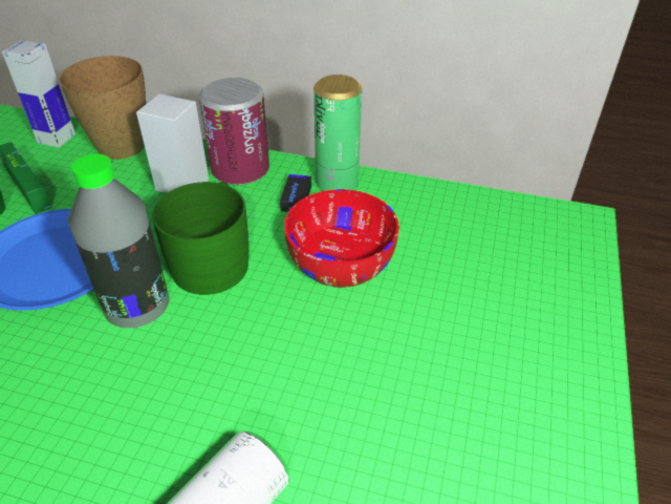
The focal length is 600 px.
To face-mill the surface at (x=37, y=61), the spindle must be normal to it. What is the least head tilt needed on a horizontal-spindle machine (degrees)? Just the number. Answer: 0
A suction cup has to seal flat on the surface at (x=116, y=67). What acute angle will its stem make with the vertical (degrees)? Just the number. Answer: 85
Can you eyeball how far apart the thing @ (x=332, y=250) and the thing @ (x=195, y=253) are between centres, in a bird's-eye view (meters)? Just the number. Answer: 0.140
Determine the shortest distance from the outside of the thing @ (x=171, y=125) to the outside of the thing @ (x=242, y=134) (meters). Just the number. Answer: 0.006
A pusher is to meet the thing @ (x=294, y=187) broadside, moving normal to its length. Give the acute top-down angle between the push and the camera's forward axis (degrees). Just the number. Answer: 82
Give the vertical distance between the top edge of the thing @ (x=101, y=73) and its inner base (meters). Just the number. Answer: 0.102
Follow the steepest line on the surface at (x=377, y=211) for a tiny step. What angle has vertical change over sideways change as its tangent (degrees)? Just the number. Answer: 85
